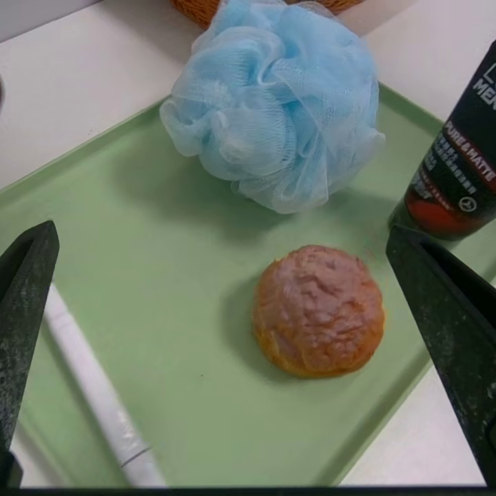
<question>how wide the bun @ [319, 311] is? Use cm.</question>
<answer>6.9</answer>
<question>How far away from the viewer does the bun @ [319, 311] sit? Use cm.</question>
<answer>22.0</answer>
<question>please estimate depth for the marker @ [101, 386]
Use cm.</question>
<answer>23.7</answer>
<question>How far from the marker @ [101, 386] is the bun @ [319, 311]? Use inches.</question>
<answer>4.7</answer>
